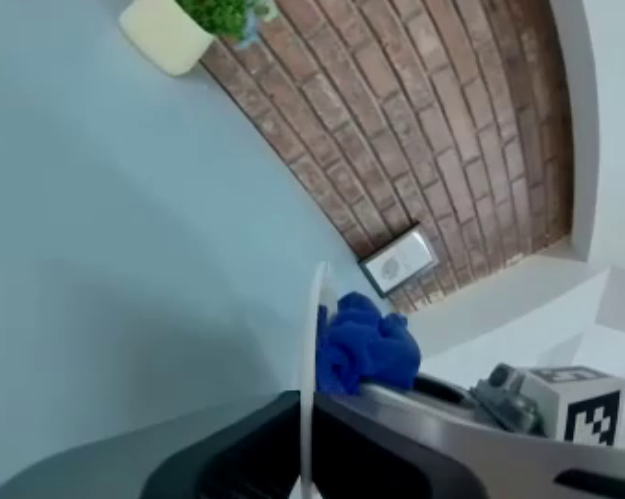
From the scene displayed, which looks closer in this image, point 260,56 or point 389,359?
point 389,359

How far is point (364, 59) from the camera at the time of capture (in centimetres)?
47.7

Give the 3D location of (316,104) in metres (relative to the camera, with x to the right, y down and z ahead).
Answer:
(0.009, -0.296, 0.528)

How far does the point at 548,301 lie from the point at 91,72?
113.8 cm

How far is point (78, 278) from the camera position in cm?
13.2

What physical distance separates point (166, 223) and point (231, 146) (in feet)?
0.755

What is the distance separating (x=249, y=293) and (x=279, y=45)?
46.1 cm

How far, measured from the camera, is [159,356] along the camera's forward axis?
6.20 inches

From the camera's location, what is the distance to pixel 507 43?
448 mm

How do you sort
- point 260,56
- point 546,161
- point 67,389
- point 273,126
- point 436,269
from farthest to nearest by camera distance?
point 436,269
point 546,161
point 273,126
point 260,56
point 67,389

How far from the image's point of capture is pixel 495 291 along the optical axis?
0.858 meters

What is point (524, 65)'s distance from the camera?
0.474 meters

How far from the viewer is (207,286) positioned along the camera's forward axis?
0.229 meters

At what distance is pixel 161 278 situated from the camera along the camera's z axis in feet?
0.619

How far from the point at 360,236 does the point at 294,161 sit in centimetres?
28.2

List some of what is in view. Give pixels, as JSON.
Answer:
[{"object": "potted plant", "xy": [205, 0]}]

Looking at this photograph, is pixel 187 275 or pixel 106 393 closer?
pixel 106 393

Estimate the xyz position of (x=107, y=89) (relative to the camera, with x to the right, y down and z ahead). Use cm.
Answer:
(-19.8, -15.9, 21.2)
